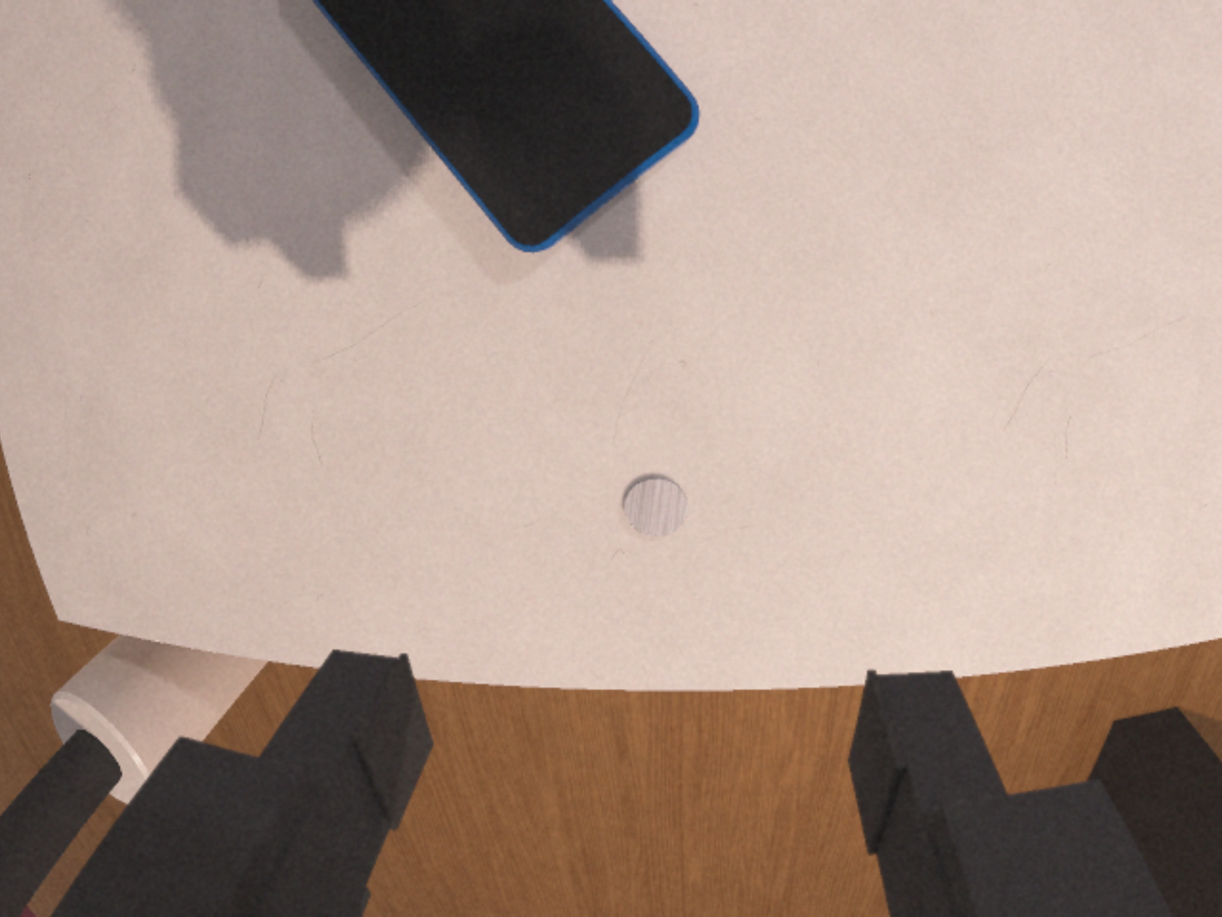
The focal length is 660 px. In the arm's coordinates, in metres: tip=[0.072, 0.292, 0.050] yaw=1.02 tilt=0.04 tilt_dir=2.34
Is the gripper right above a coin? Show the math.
Coin: pixel (655, 507)
Going straight down, the gripper lands at: (664, 466)
Error right in the picture ≈ -0.003 m
Error up in the picture ≈ -0.014 m
Picture right, in the arm's axes = (cos(yaw), sin(yaw)) = (cos(1.02), sin(1.02)) = (0.523, 0.852)
Picture up, in the arm's axes = (-sin(yaw), cos(yaw)) = (-0.852, 0.523)
Move = error right · picture right + error up · picture up = -0.003 · (0.523, 0.852) + (-0.014) · (-0.852, 0.523) = (0.010, -0.010) m
New position = tip + move = (0.072, 0.292) + (0.010, -0.010) = (0.082, 0.282) m
Distance to move = √(0.010² + (-0.010)²) = 0.014 m
Lined up (within 0.02 m)? 0.014 < 0.02, so yes
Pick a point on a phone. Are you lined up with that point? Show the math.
Phone: pixel (526, 100)
Going straight down, the gripper lands at: (664, 466)
Error right in the picture ≈ -0.039 m
Error up in the picture ≈ 0.113 m
Picture right, in the arm's axes = (cos(yaw), sin(yaw)) = (cos(1.02), sin(1.02)) = (0.523, 0.852)
Picture up, in the arm's axes = (-sin(yaw), cos(yaw)) = (-0.852, 0.523)
Move = error right · picture right + error up · picture up = -0.039 · (0.523, 0.852) + 0.113 · (-0.852, 0.523) = (-0.117, 0.026) m
New position = tip + move = (0.072, 0.292) + (-0.117, 0.026) = (-0.045, 0.318) m
Distance to move = √((-0.117)² + 0.026²) = 0.120 m
Lined up (within 0.02 m)? 0.120 ≥ 0.02, so no
